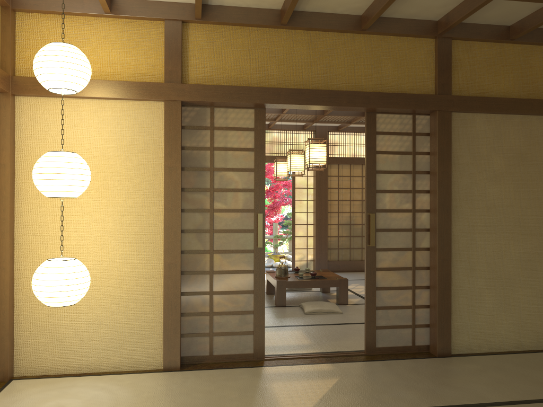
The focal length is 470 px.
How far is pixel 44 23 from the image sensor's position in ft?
12.4

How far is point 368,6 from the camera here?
3954 mm

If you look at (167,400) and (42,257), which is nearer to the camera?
(167,400)

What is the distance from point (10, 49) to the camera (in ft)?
12.0

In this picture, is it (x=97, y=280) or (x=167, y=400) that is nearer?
(x=167, y=400)

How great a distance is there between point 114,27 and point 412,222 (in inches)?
123

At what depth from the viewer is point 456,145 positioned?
4347 millimetres

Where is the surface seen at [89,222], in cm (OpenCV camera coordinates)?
(-148, 16, 383)

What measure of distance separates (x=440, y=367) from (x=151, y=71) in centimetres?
346

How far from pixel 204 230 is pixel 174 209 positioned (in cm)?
36

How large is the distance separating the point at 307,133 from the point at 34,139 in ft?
21.3

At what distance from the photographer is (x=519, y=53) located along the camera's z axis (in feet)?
14.6

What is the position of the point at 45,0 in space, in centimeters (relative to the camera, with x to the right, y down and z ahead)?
(-178, -160, 372)

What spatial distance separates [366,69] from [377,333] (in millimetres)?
2410

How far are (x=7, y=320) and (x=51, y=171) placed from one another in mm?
1435

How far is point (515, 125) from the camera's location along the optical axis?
444cm

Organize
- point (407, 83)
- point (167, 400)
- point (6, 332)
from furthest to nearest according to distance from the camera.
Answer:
point (407, 83)
point (6, 332)
point (167, 400)

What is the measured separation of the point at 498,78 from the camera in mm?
4419

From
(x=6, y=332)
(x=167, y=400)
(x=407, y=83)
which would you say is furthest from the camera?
(x=407, y=83)

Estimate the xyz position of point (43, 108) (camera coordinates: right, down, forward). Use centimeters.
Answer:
(-183, -76, 377)

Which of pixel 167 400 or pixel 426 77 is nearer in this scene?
pixel 167 400

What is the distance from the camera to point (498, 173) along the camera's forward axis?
4.41m

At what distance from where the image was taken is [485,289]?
4386mm
